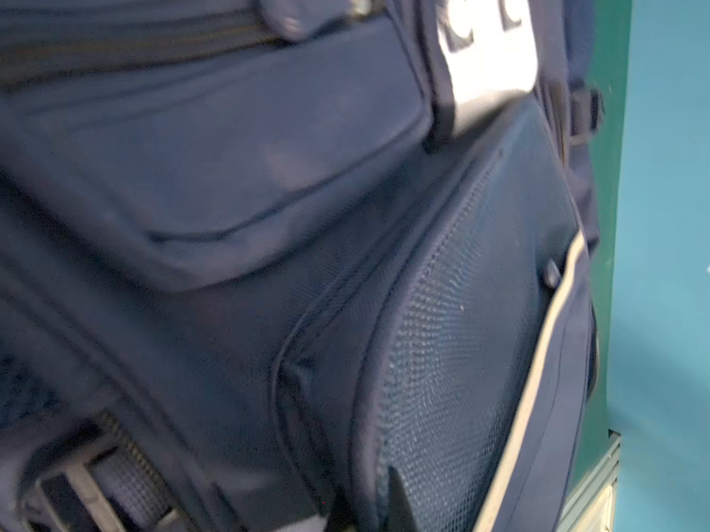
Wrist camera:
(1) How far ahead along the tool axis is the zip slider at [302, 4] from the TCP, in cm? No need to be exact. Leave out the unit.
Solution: 4
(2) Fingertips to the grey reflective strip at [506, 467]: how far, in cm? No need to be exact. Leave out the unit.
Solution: 7
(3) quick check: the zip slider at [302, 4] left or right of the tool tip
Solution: left
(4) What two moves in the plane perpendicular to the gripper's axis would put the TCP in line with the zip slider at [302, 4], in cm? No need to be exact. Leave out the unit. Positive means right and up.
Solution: [-2, 10]
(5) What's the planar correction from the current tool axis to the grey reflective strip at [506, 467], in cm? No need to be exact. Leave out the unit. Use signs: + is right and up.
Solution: [5, -4]
